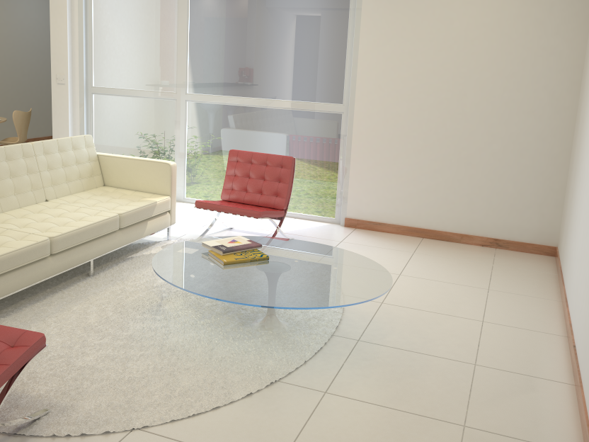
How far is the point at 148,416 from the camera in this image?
2.98 meters

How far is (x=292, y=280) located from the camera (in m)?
3.75

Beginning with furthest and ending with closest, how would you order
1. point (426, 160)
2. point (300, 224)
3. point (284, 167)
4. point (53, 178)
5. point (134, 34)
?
point (134, 34) > point (300, 224) > point (426, 160) > point (284, 167) > point (53, 178)

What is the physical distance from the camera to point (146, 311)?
4156 mm

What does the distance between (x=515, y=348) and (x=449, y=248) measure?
85.0 inches

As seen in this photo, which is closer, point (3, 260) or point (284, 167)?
point (3, 260)

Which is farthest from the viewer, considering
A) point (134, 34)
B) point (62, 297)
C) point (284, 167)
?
point (134, 34)

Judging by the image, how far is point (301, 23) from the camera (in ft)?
21.1

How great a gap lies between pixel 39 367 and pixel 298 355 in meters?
1.42

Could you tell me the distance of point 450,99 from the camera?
6.03 metres

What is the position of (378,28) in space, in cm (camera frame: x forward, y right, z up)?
(612, 83, 189)

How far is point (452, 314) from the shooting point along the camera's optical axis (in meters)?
4.46

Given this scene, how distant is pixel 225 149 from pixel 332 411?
14.3 ft

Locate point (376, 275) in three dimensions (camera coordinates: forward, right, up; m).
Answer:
(3.94, 0.51, -0.34)

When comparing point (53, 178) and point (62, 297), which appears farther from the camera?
point (53, 178)

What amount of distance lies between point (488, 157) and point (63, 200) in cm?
391

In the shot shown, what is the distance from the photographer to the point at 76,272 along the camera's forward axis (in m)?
4.81

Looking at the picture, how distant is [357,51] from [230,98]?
1525 millimetres

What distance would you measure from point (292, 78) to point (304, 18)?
628 mm

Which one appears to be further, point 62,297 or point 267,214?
point 267,214

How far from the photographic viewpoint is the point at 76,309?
13.6 ft

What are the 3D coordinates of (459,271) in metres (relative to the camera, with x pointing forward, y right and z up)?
(5.42, 1.41, -0.43)

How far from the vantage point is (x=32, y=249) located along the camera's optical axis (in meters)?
4.03
